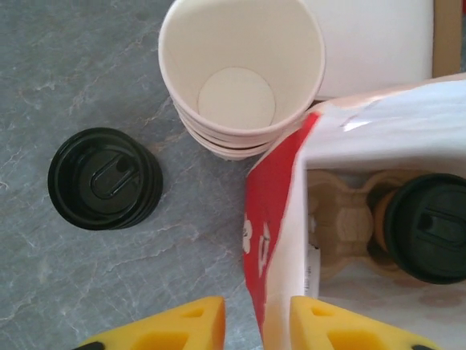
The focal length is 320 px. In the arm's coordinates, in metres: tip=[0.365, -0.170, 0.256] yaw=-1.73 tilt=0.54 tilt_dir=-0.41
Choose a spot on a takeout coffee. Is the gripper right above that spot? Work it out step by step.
Takeout coffee: pixel (437, 229)
Where the gripper would land: (226, 243)
Gap right in the image: about 0.154 m
Gap up in the image: about 0.016 m
Image right, in the arm's axes = (cos(yaw), sin(yaw)) = (cos(-1.73), sin(-1.73)) = (-0.159, -0.987)
Image up, in the arm's axes = (-sin(yaw), cos(yaw)) = (0.987, -0.159)
Move = gap right * image right + gap up * image up = 0.154 * (-0.159, -0.987) + 0.016 * (0.987, -0.159) = (-0.009, -0.155) m
Target = tip + move = (0.365, -0.170) + (-0.009, -0.155) = (0.356, -0.325) m
Length of the move = sqrt((-0.009)^2 + (-0.155)^2) = 0.155 m
Lined up (within 0.02 m)? 0.155 >= 0.02, so no
